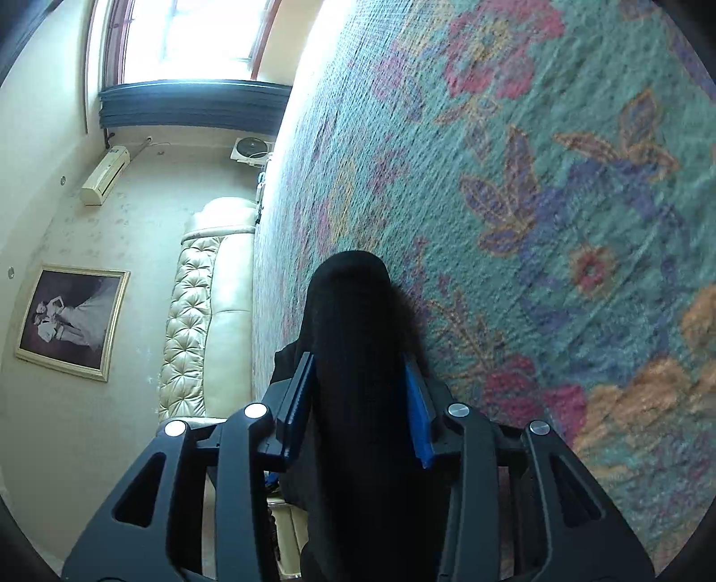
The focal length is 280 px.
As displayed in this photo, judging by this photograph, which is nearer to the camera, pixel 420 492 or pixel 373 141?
pixel 420 492

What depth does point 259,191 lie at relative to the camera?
202.0 centimetres

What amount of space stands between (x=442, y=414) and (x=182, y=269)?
202.7 centimetres

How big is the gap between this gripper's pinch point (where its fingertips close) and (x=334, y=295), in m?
0.04

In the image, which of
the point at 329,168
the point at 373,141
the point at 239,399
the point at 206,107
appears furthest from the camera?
the point at 206,107

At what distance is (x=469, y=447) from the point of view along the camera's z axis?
0.06 m

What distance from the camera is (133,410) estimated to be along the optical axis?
1.26 meters

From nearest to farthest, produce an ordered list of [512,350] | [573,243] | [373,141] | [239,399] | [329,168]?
[573,243]
[512,350]
[373,141]
[329,168]
[239,399]

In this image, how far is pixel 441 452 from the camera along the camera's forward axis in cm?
6.6

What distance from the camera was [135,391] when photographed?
1324 mm

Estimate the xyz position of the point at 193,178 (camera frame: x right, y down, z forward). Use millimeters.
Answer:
(-1769, -1217, 2401)

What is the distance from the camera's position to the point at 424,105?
0.13 metres

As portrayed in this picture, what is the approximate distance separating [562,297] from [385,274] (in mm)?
92

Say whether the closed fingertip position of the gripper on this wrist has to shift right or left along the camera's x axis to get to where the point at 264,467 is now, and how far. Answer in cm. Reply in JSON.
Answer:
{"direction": "left", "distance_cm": 3.0}

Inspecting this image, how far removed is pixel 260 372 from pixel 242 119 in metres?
2.87

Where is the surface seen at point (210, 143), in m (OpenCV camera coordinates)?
(-1.836, -1.832, 2.699)

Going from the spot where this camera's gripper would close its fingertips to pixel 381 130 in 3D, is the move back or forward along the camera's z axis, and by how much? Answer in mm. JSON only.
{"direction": "forward", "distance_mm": 50}

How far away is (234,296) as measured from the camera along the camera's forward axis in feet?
5.15

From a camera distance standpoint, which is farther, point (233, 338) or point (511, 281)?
point (233, 338)

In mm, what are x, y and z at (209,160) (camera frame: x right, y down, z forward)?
(-1725, -1510, 2595)

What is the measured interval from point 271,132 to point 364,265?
3.38 meters

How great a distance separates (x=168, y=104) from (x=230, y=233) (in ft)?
6.80

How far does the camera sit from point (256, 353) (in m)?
1.30

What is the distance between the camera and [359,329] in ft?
0.39

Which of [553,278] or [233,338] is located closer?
[553,278]

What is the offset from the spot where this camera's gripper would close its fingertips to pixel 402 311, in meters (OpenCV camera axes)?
(0.022, -0.026, 0.019)

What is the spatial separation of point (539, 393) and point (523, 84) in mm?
108
